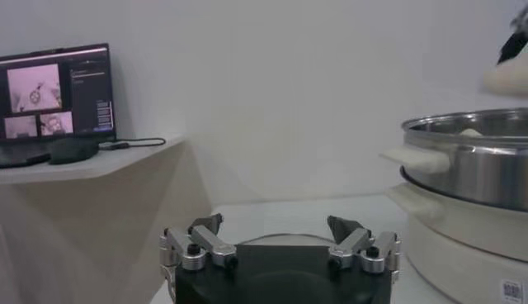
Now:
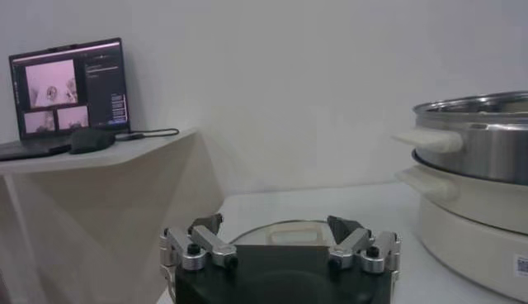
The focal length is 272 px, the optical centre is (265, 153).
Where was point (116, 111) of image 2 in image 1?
[102, 118]
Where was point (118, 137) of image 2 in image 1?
[102, 146]
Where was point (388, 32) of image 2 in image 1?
[378, 45]
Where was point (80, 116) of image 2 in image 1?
[64, 122]
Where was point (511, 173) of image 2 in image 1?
[497, 197]
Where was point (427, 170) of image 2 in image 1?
[415, 189]
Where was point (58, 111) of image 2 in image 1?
[41, 116]
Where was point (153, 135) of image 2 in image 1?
[138, 145]
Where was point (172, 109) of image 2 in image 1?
[159, 117]
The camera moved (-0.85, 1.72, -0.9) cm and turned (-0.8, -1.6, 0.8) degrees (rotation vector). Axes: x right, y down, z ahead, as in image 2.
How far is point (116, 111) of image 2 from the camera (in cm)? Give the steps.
In image 1: (102, 118)
Lens distortion: small
Corrected for the turn = (102, 118) rotated by (0.8, 1.6, -0.8) degrees = (111, 117)
Parallax in y = 117 − 111 = 6 px, too small to triangulate
Estimated depth ≈ 73.7 cm
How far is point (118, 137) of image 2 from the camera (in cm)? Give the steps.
In image 1: (102, 146)
Lens distortion: small
Corrected for the turn = (102, 146) rotated by (0.8, 1.6, -0.8) degrees = (112, 145)
Parallax in y = 145 − 137 = 8 px, too small to triangulate
Estimated depth ≈ 60.4 cm
